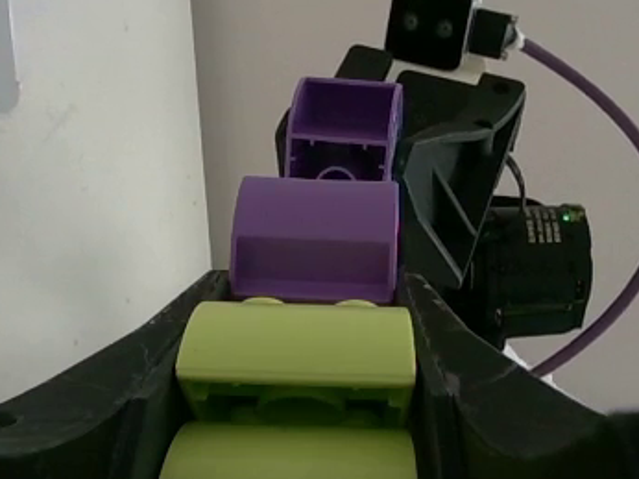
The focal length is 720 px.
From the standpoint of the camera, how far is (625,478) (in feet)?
0.125

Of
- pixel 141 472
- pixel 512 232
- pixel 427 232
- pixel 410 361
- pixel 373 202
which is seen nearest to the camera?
pixel 141 472

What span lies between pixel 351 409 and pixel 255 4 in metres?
0.765

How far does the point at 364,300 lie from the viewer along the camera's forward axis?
141 mm

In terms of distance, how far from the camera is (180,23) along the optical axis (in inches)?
29.13

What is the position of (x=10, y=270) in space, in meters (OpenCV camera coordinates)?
(-0.183, 0.018, 0.437)

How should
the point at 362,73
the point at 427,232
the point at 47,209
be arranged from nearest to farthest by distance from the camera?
the point at 427,232 < the point at 362,73 < the point at 47,209

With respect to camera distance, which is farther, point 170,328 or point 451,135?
point 451,135

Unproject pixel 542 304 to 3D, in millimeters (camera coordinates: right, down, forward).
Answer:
(118, 34, 379)

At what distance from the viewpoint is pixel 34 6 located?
468mm

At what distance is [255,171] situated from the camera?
32.78 inches

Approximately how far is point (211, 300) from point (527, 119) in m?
0.725

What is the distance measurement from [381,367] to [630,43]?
769 millimetres

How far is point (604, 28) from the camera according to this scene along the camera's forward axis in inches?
29.82

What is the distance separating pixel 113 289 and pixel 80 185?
0.092 meters

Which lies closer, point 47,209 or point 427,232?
point 427,232

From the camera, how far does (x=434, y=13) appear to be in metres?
0.352

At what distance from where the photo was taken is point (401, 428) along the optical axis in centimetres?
10.1

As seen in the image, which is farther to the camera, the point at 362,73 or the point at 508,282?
the point at 508,282

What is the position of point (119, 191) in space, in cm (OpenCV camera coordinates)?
(-16.0, -3.9, 58.5)

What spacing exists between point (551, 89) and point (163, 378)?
76.5cm

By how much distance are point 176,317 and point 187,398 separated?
0.020 m

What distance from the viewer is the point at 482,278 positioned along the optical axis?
1.232ft
